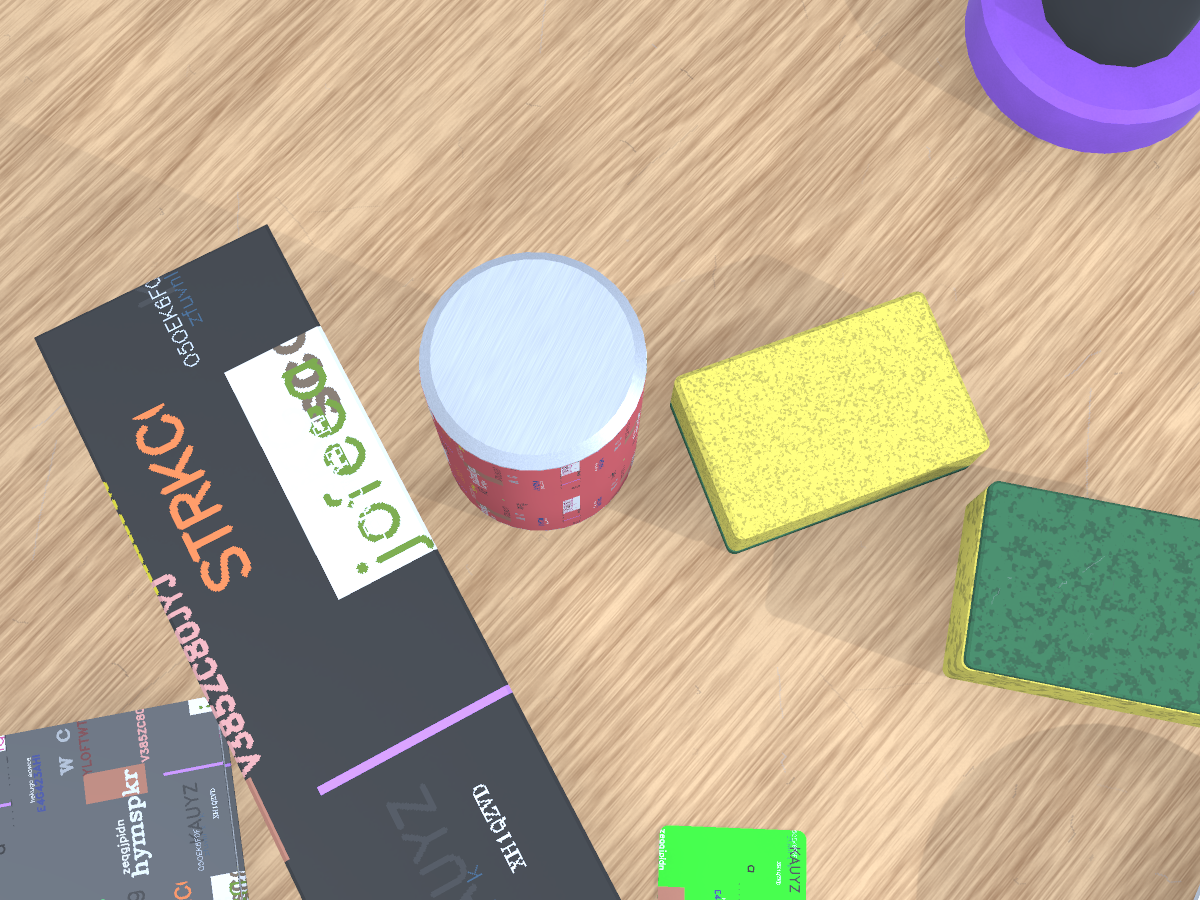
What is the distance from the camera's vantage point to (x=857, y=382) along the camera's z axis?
0.578 meters

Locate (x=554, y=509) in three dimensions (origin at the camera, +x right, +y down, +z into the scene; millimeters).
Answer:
(-16, 21, 557)

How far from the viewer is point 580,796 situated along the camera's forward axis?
574mm

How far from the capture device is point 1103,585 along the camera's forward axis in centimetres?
55.5

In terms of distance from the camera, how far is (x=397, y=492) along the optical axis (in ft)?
1.084

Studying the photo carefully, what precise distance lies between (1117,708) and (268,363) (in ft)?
1.223

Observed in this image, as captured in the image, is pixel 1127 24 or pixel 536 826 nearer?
pixel 536 826

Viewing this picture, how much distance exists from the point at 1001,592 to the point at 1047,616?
1.8 centimetres

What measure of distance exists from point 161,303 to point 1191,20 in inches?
16.54

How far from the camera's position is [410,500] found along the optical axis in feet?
1.084

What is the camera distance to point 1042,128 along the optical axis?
2.059 feet

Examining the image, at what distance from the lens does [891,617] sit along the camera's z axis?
59.1 cm

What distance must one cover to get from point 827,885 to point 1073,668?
11.9cm

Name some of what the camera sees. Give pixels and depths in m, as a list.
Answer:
- sponge (826,421): 0.575 m

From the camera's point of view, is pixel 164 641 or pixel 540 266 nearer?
pixel 540 266

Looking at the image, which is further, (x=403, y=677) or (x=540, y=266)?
(x=540, y=266)

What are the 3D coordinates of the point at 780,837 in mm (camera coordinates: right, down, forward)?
(66, 142, 571)

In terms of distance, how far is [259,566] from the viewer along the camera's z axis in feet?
1.070
